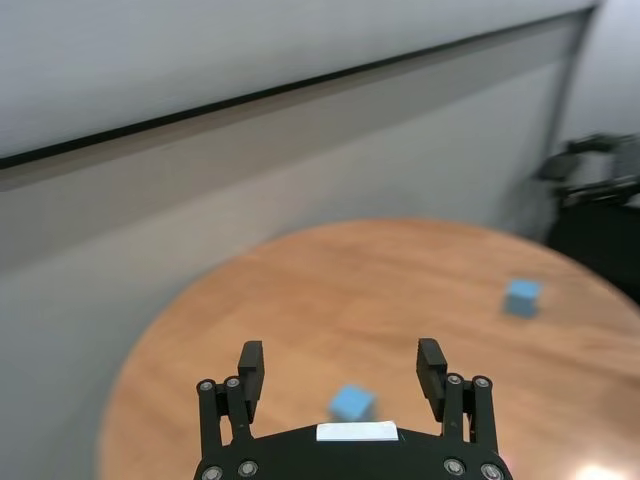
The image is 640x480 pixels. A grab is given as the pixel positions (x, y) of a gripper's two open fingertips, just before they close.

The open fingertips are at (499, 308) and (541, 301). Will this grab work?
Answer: Yes

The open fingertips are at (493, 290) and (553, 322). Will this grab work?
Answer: Yes

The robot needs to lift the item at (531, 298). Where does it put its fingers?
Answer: [[497, 299], [546, 310]]

